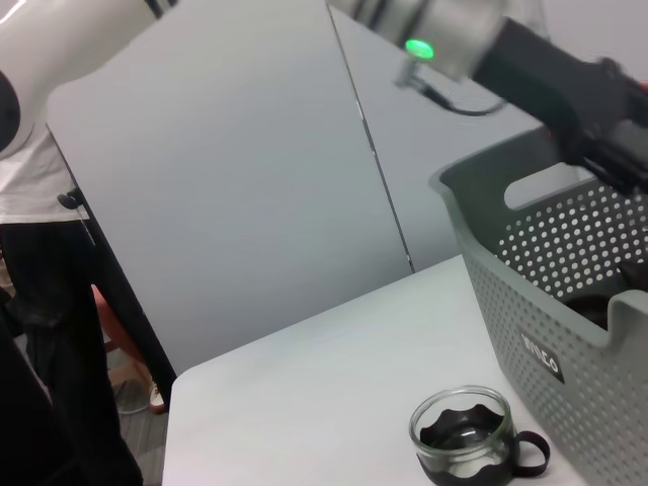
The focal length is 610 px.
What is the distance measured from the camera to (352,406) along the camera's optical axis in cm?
58.9

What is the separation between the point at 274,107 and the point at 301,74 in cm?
5.5

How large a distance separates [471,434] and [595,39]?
49.2 cm

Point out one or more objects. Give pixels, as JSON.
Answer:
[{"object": "bin", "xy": [567, 304]}, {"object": "person", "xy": [41, 253]}]

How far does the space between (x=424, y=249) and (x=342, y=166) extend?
17.3 cm

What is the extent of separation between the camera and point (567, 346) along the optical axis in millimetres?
346

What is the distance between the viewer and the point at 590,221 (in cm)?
57.2

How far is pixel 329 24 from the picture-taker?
30.67 inches

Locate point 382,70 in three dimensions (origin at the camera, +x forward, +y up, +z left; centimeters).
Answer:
(80.2, 23.0, -6.8)

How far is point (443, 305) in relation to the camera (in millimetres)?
701

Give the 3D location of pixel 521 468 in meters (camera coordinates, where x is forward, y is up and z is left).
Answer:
(0.435, -0.156, -0.135)

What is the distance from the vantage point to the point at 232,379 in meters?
0.719

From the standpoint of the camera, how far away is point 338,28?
30.74 inches

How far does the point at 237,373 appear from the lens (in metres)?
0.728

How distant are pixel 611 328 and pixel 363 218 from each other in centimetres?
60.2

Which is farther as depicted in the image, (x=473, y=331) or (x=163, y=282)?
(x=163, y=282)

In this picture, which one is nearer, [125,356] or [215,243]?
[215,243]

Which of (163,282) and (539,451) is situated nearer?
(539,451)
